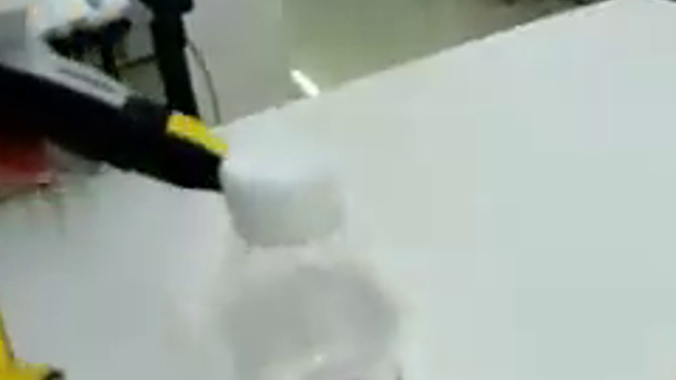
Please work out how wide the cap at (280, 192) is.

30 mm

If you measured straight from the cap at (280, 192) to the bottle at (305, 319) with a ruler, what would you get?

40 mm

